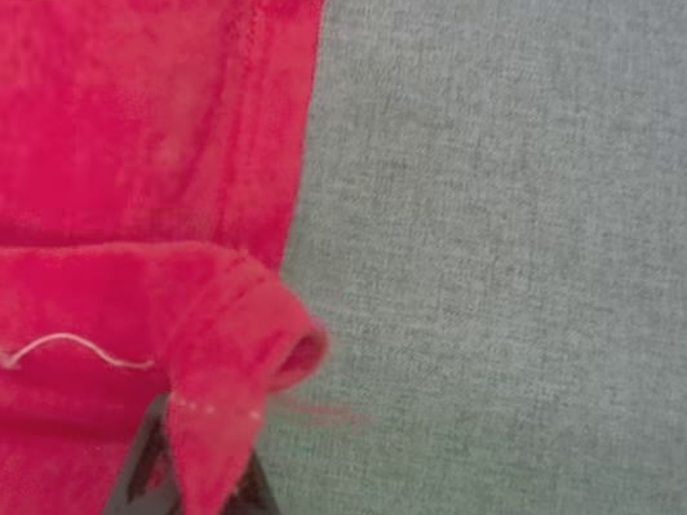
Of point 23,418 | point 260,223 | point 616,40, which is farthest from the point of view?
point 616,40

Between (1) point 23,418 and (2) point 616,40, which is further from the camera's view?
(2) point 616,40

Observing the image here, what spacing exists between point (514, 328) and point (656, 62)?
8.6 centimetres

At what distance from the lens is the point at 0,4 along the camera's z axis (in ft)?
0.471

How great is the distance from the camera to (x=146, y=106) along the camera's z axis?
0.479 ft

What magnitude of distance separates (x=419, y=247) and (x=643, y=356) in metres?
0.059

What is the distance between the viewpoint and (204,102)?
149mm

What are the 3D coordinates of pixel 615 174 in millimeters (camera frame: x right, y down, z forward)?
(67, -20, 182)

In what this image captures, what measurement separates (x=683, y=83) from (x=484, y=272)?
7.9 centimetres

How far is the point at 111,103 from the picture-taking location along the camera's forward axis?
144mm

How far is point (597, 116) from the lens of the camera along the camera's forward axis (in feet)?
0.607

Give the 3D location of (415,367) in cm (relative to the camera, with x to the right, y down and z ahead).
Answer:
(1.6, 2.6, 15.7)

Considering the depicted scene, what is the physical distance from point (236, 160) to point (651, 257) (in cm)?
10.5

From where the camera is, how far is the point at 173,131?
0.147m

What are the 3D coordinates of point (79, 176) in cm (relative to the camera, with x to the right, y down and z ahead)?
(-6.1, -1.9, 14.1)

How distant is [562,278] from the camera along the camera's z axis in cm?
17.0

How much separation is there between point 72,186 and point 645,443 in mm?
147

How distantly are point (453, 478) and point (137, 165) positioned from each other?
0.103 m

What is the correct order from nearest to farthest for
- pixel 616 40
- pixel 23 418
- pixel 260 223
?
1. pixel 23 418
2. pixel 260 223
3. pixel 616 40

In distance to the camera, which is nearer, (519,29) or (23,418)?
(23,418)

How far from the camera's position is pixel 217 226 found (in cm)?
14.2

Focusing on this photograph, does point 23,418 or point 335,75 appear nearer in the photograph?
point 23,418

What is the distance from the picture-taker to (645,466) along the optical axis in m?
0.164
